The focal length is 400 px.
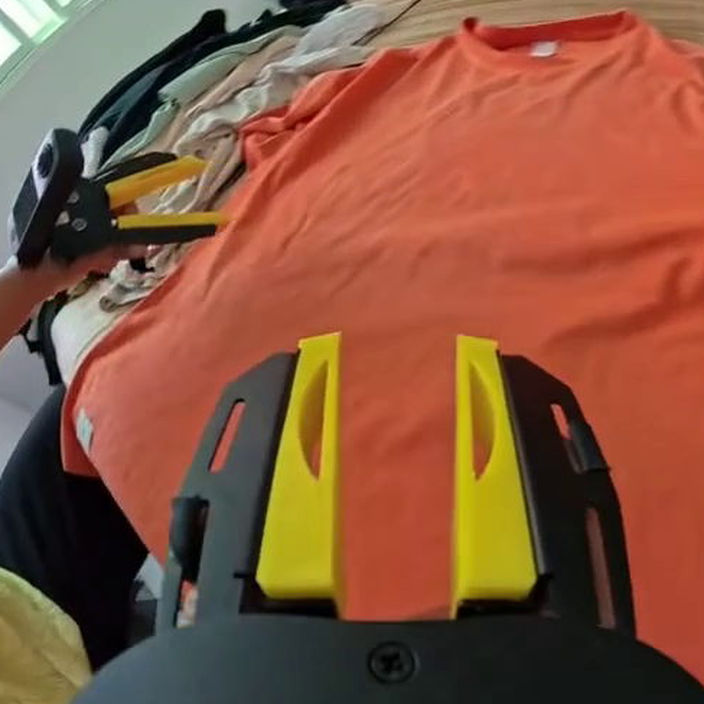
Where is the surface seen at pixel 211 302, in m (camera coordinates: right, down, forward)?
(-0.171, -0.060, 0.475)

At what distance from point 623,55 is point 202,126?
68.5 centimetres

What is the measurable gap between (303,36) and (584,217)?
2.641 feet

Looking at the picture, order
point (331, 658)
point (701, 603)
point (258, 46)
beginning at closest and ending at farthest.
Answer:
point (331, 658) → point (701, 603) → point (258, 46)

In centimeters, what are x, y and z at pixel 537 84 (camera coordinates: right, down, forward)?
(21.3, -32.5, 39.1)

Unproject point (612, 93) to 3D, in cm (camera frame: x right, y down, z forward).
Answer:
(27.4, -28.7, 32.8)

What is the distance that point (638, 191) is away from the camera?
0.26m

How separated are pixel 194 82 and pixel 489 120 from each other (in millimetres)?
650

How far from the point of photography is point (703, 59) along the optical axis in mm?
282

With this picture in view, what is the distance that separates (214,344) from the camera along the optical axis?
1.383 ft

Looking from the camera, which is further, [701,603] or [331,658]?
[701,603]

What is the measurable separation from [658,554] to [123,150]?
1.02m

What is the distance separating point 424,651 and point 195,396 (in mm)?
376

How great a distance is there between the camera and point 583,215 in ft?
0.92

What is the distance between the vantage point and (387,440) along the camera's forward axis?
26.4cm

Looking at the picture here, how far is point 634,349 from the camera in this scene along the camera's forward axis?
215 mm

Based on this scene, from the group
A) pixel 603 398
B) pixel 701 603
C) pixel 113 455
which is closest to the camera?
pixel 701 603

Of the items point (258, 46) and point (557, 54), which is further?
point (258, 46)

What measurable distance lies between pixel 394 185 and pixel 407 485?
31.7cm

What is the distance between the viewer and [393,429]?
268 mm

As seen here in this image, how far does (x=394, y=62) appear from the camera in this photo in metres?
0.54

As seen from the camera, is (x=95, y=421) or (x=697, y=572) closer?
(x=697, y=572)

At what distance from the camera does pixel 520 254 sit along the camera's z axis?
0.29m
